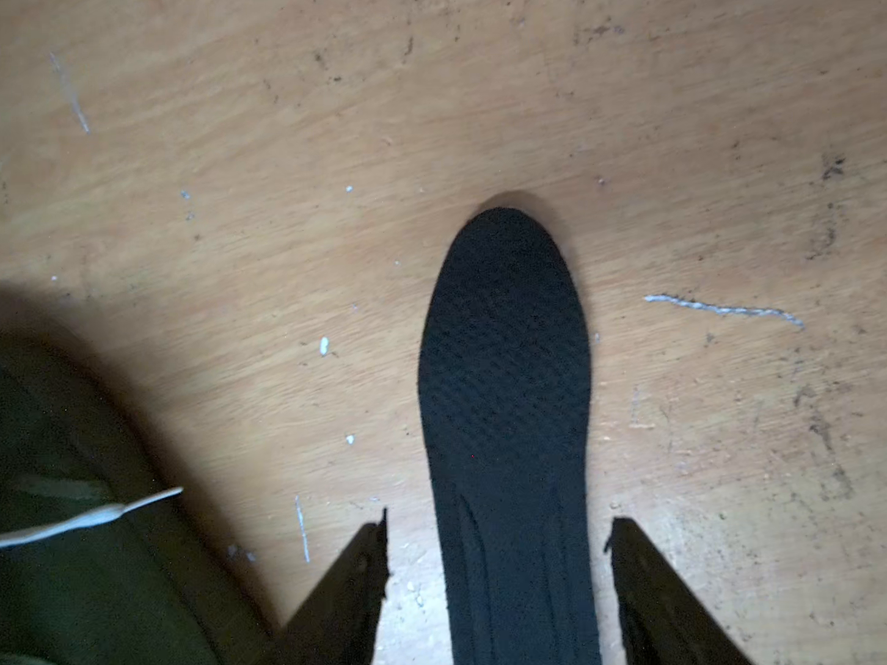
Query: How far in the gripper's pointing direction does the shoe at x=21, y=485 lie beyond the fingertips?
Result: 5.9 cm.
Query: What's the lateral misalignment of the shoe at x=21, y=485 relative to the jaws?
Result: Left: 19.5 cm.
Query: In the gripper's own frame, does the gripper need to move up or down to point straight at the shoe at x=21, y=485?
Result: Down.
